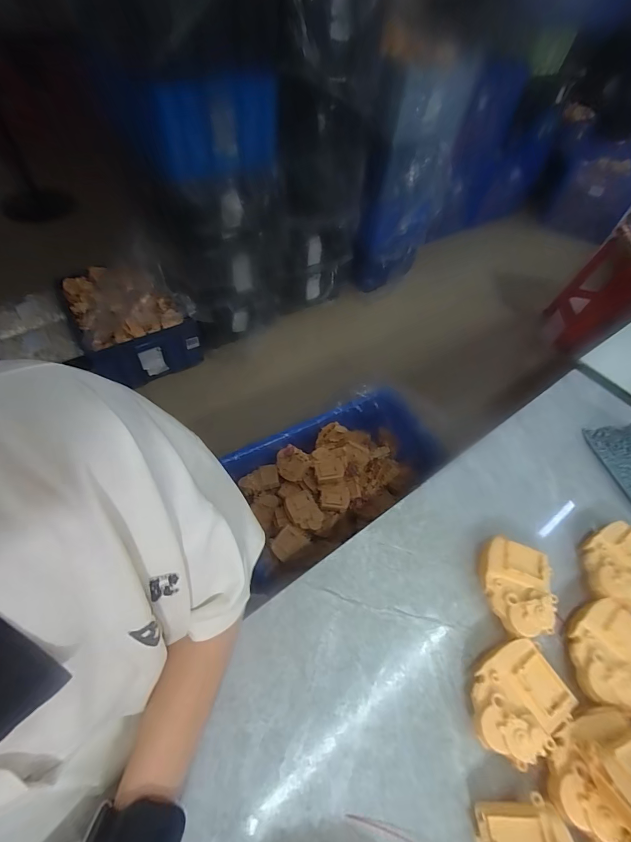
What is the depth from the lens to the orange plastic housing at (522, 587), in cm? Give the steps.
Edge pixels: (501, 536), (533, 638)
True size across the view ≈ 11.6 cm
Size in the image = √((533 − 501)² + (638 − 536)²) = 107 px
Focal length ≈ 370 px
Distance from the camera = focal length × true size ÷ size in the image = 370 × 11.6 ÷ 107 = 40.1 cm
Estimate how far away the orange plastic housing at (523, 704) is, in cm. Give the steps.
Edge pixels: (481, 660), (549, 750)
True size across the view ≈ 10.5 cm
Size in the image = √((549 − 481)² + (750 − 660)²) = 113 px
Distance from the camera = focal length × true size ÷ size in the image = 370 × 10.5 ÷ 113 = 34.4 cm
